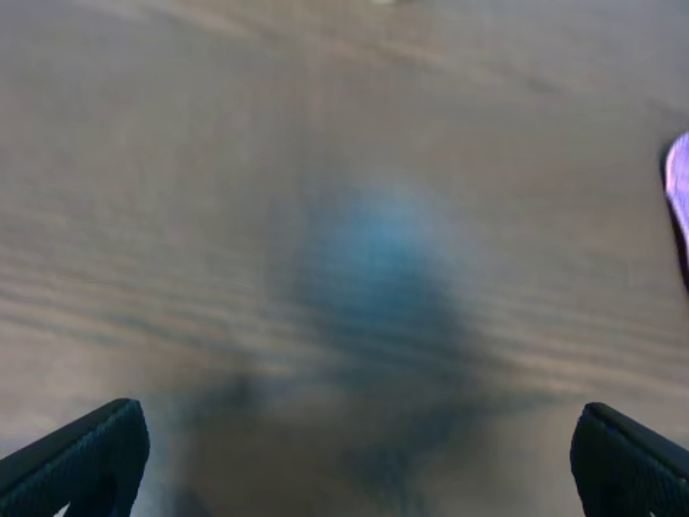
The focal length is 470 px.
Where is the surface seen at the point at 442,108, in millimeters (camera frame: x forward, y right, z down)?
(258, 55, -83)

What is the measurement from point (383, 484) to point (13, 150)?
0.681 feet

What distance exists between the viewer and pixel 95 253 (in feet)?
0.619

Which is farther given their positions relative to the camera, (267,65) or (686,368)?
(267,65)

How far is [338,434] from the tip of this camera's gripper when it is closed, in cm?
8.1

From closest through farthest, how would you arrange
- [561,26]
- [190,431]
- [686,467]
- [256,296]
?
[686,467] → [190,431] → [256,296] → [561,26]

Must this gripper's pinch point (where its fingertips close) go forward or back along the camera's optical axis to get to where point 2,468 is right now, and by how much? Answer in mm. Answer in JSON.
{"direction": "back", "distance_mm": 30}

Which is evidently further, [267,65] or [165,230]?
[267,65]

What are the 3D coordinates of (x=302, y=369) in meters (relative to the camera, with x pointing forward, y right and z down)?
(0.179, -0.016, 0.043)

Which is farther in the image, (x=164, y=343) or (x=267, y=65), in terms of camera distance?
(x=267, y=65)

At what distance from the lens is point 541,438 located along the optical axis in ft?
0.592

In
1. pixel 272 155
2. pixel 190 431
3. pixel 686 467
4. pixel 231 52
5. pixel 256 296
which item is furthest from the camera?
pixel 231 52

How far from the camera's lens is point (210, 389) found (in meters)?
0.171

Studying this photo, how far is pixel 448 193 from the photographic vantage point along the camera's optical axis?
23.1 centimetres

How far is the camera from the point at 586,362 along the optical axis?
0.199 metres

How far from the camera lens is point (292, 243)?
8.04 inches

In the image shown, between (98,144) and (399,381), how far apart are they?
169 mm

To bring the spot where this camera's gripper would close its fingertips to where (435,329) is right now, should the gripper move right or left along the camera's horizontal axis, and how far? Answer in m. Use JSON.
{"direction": "right", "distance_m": 0.037}

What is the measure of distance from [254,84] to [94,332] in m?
0.145

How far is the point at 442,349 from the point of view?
0.629 ft

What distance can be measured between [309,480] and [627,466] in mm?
113

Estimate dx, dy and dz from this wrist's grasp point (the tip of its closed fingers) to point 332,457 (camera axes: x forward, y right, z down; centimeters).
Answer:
(7.1, -0.6, 3.7)

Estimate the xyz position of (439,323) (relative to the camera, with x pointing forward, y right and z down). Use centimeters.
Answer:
(19.7, 4.1, 2.8)

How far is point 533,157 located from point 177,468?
0.224 metres

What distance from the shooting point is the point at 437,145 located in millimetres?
244

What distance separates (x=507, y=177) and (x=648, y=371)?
0.367 feet

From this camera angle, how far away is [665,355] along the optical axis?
20.6 cm
